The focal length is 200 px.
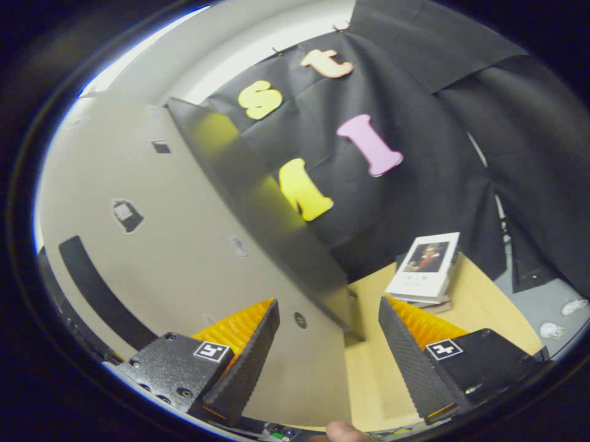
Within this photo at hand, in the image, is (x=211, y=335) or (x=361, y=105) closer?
(x=211, y=335)

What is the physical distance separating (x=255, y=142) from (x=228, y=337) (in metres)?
0.923

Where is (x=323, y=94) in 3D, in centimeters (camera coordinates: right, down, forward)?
(9.6, -62.7, 69.6)

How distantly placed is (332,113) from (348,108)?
0.225 feet

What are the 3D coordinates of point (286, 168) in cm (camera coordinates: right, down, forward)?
(-4.4, -25.9, 84.2)

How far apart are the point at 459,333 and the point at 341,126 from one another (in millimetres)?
838

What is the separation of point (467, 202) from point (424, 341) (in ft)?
2.979

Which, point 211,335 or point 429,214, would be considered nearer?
point 211,335

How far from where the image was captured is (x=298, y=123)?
0.776 metres

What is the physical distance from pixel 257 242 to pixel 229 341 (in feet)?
1.021

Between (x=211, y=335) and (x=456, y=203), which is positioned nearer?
(x=211, y=335)

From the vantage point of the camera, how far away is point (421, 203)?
0.706 metres

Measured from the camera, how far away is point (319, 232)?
2.834 ft

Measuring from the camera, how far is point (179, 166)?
317 mm

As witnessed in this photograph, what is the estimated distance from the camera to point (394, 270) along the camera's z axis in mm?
707

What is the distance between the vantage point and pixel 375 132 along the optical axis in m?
0.682

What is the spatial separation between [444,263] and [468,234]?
1.576 ft

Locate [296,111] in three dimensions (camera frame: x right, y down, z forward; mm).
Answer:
(-14, -552, 764)

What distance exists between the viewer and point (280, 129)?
806 mm

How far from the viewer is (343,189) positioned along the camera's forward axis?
78.9 cm

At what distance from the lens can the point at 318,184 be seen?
0.816 meters
